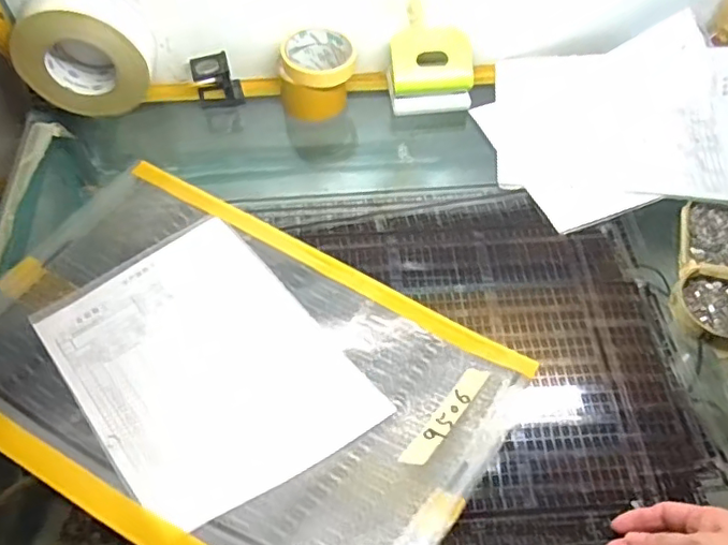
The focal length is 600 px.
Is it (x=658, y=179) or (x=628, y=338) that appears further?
(x=658, y=179)

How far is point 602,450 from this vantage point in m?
0.519

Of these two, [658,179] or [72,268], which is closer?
[72,268]

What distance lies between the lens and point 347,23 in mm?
782

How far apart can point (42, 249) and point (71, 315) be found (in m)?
0.106

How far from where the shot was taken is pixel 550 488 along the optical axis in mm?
501

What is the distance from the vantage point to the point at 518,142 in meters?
0.749

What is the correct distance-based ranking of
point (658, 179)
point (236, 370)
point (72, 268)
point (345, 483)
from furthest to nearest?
point (658, 179)
point (72, 268)
point (236, 370)
point (345, 483)

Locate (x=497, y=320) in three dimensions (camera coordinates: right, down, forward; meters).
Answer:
(0.134, 0.048, 0.596)

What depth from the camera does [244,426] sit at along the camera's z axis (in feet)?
1.708

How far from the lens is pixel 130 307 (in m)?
0.607

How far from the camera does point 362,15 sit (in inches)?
30.51

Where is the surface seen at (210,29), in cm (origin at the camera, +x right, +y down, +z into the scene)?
(-19.4, -30.8, 77.0)

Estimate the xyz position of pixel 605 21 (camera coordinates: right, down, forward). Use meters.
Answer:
(0.394, -0.409, 0.983)

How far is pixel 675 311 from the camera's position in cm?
59.3

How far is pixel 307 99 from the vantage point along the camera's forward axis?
0.744 m

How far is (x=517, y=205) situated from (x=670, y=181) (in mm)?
197

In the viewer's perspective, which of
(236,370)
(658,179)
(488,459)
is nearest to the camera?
(488,459)

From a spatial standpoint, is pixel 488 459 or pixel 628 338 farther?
pixel 628 338

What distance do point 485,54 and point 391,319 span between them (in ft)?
2.369

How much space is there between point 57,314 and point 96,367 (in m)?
0.080

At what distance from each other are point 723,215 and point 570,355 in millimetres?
259

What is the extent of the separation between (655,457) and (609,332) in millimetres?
127
